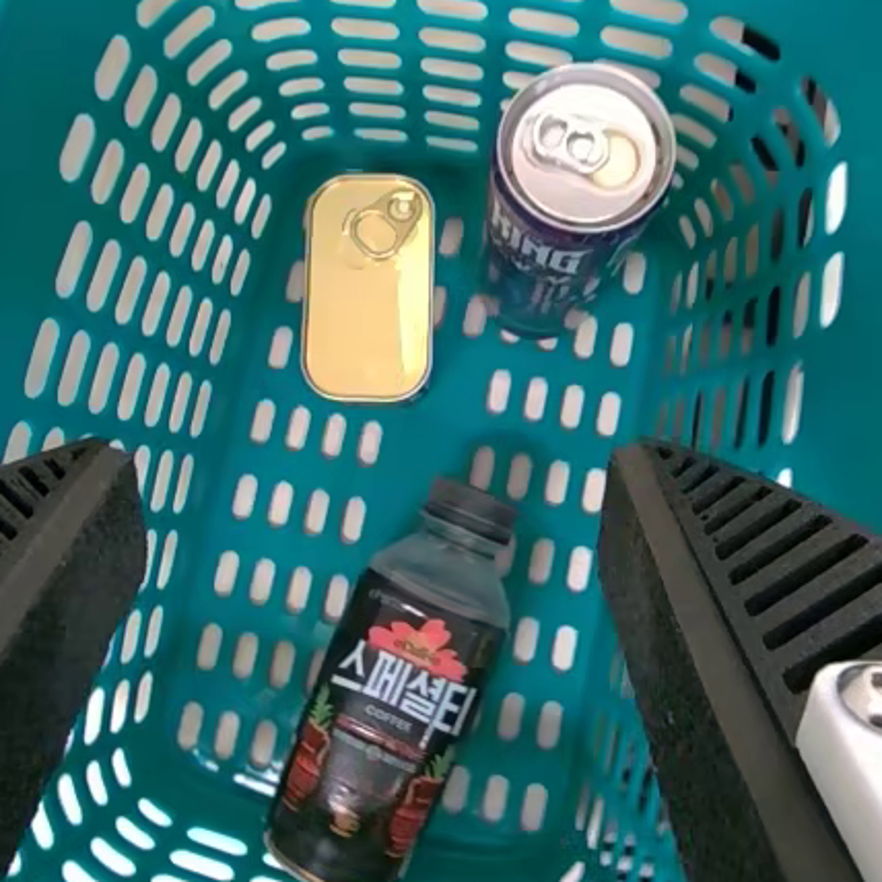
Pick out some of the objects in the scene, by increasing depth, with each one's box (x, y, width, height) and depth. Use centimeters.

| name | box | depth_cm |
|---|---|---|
| purple soda can | [484, 64, 192, 274] | 24.7 |
| gold sardine tin | [303, 173, 132, 229] | 35.0 |

